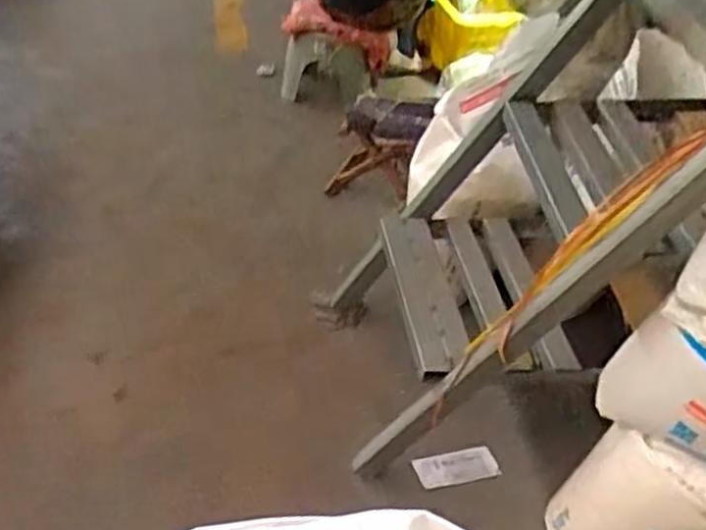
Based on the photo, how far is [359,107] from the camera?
1.854 m

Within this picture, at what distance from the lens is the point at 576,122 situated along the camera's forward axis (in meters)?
1.433

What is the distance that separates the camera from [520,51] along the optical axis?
1.413 m

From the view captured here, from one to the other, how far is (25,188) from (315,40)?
0.875m

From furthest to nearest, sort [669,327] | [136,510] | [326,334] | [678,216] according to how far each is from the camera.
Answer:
[326,334]
[136,510]
[669,327]
[678,216]

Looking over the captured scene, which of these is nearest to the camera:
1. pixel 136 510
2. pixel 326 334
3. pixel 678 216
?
pixel 678 216

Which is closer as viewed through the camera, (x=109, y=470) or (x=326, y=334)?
(x=109, y=470)

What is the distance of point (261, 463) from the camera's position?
177.7 cm

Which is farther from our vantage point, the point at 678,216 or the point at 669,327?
the point at 669,327

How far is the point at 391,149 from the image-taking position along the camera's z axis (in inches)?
74.42

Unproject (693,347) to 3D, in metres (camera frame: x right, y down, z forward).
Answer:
(0.464, 0.128, 1.173)

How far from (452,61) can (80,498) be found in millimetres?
1379

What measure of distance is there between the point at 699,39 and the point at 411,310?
29.37 inches

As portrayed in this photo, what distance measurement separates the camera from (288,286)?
1989mm

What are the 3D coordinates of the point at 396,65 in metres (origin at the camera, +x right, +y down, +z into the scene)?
(0.083, -0.473, 1.965)

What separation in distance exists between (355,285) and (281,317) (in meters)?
0.245

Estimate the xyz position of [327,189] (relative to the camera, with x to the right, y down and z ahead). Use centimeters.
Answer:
(-8.3, -18.8, 202.1)

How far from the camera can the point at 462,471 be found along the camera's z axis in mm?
1708

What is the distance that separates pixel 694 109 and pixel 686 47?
0.338 feet

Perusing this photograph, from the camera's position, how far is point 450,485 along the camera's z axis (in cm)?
171.3

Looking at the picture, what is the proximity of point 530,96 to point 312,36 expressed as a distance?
0.639m

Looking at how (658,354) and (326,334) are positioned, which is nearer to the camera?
(658,354)

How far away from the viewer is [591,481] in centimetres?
148.2
